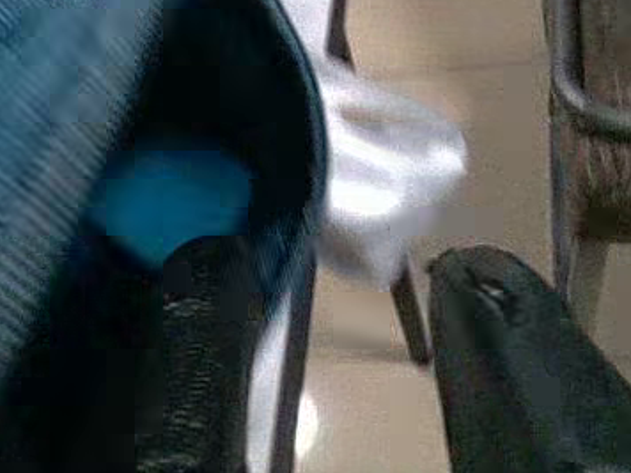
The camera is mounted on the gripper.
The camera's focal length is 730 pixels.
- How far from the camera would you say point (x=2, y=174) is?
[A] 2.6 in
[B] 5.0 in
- [A] 2.6 in
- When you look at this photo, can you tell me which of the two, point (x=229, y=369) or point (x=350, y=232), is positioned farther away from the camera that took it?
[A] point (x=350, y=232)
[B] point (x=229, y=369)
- [A] point (x=350, y=232)
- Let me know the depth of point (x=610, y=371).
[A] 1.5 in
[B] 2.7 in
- [B] 2.7 in
